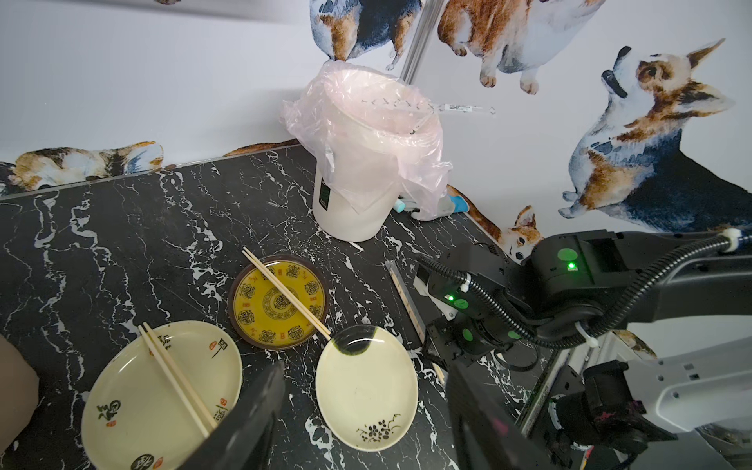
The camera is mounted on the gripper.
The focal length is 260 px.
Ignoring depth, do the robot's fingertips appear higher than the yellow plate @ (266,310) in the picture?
No.
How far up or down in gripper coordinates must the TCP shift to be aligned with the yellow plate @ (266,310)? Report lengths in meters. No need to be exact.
It's 0.19 meters down in the gripper's frame.
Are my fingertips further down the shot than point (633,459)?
No.
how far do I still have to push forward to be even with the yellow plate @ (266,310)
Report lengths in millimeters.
241 millimeters more.
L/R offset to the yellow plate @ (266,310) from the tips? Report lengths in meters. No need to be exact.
It's 0.15 meters to the left.
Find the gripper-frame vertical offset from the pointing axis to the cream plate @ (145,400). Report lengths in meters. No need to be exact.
The gripper should go 0.21 meters down.
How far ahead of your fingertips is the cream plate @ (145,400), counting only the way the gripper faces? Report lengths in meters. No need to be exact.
I'd say 0.12 meters.
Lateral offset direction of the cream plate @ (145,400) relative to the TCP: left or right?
From what I can see, left.
